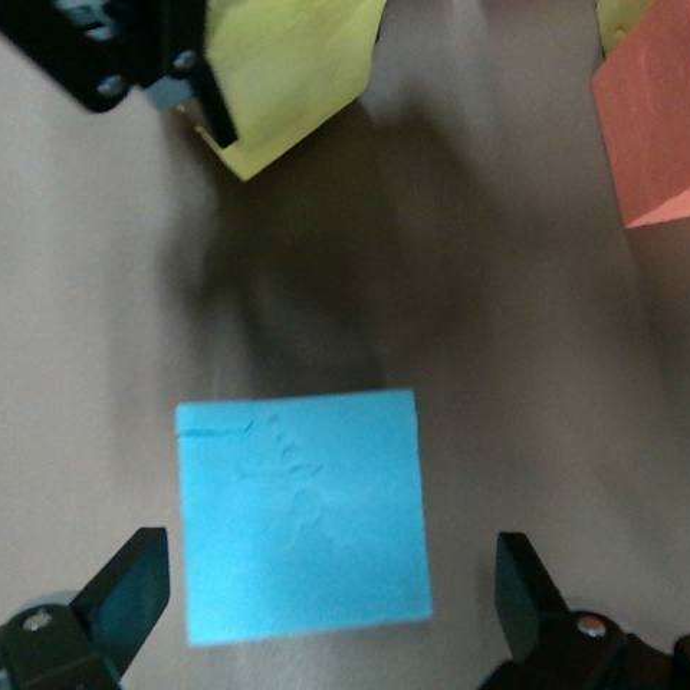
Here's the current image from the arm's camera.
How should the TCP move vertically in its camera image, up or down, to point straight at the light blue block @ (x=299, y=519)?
In image space, the end effector points at the light blue block @ (x=299, y=519) after moving up.
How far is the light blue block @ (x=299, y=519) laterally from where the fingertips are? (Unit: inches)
The lateral shift required before the jaws line up with the light blue block @ (x=299, y=519) is 0.3 inches to the left.
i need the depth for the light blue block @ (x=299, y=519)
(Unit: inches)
Seen from the camera, the light blue block @ (x=299, y=519) lies at a depth of 5.6 inches.
